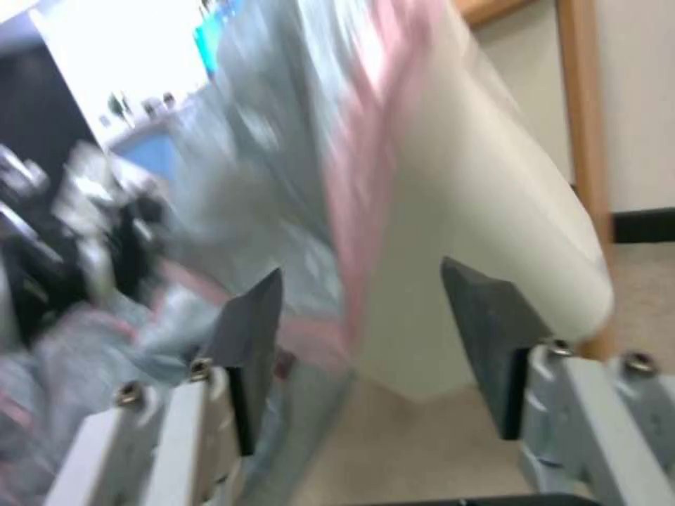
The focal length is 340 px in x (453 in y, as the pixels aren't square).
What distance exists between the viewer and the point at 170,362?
79.0 centimetres

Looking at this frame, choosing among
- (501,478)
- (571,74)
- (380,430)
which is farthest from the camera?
(380,430)

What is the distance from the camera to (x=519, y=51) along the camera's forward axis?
1.166 feet

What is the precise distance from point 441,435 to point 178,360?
1.923 ft

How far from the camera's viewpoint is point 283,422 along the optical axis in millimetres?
734

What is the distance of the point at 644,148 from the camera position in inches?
25.19

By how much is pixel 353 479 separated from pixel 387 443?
0.251 ft

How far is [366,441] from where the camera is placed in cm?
63.9

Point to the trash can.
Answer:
(479, 231)

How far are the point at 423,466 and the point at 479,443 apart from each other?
0.094 metres

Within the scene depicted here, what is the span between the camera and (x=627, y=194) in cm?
68.2

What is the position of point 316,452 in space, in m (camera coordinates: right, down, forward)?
(-0.042, 0.293, 0.671)

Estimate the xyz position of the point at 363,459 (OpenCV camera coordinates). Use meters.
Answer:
(0.047, 0.278, 0.616)

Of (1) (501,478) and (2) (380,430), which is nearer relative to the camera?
(1) (501,478)

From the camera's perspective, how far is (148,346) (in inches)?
31.19

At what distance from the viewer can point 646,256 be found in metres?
0.649

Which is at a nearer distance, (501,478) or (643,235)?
(501,478)

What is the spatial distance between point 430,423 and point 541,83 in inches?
17.24
